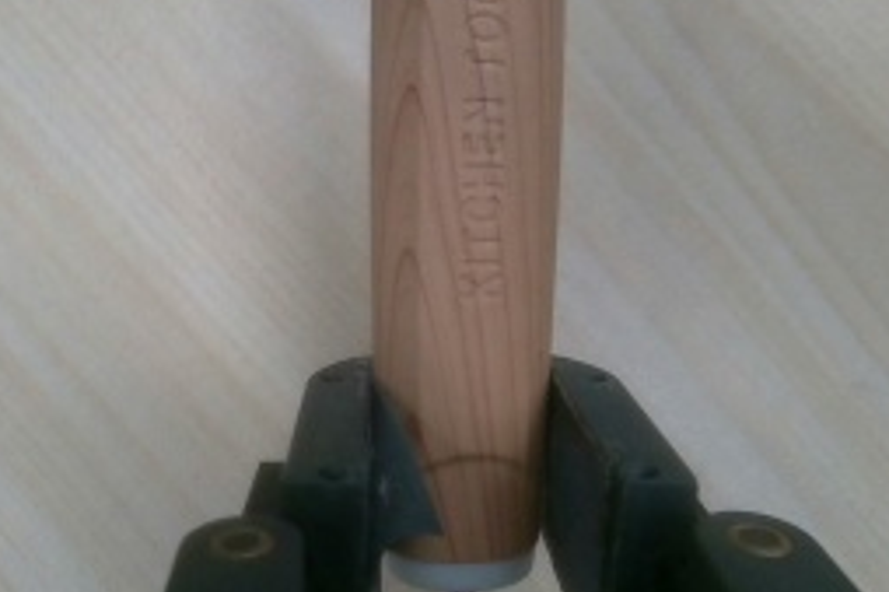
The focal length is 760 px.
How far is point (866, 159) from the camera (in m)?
0.15
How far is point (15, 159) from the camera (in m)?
0.14
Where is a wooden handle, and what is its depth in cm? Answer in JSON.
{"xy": [467, 1], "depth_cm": 8.1}
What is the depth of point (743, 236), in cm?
15.1
